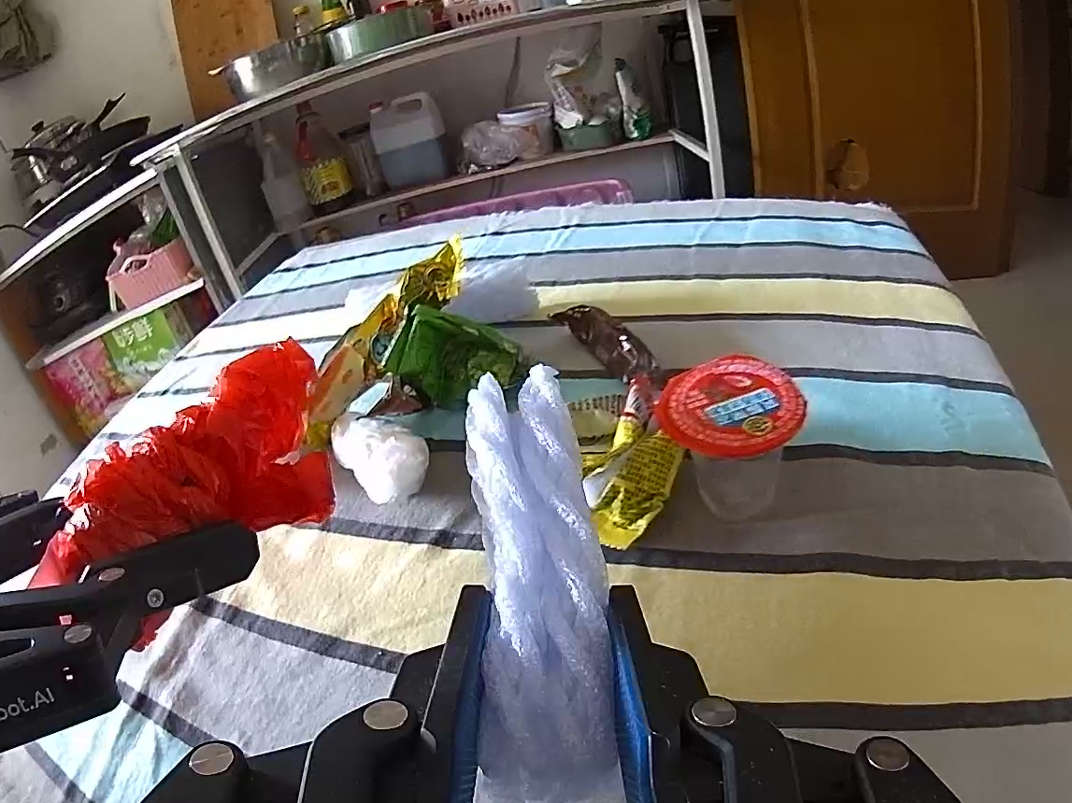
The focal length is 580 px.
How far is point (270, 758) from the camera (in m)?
0.072
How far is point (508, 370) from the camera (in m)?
0.266
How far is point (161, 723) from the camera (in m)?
0.162
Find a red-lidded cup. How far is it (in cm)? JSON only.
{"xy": [735, 410], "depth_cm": 16.5}
